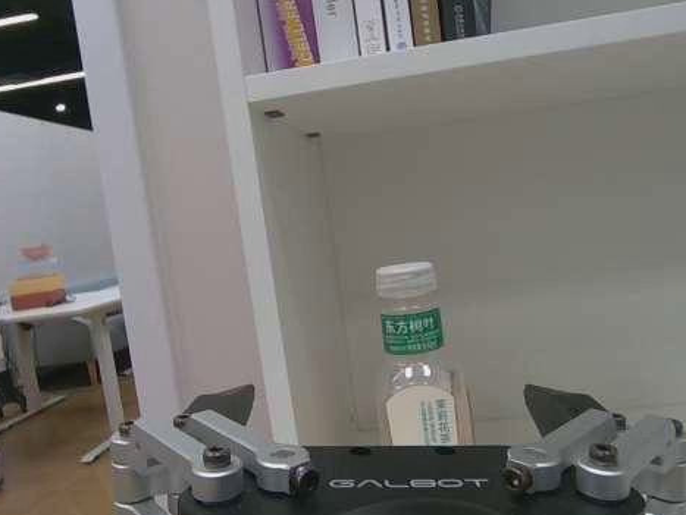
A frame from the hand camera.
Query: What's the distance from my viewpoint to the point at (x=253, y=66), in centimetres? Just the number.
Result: 42.0
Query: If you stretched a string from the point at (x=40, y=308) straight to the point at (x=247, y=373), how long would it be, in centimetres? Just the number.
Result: 273.1
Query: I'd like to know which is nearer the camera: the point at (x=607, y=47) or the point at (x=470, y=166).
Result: point at (x=607, y=47)
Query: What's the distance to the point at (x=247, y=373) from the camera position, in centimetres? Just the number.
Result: 67.8
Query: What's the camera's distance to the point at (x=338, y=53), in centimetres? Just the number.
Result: 44.3
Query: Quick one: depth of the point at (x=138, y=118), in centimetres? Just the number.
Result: 67.1
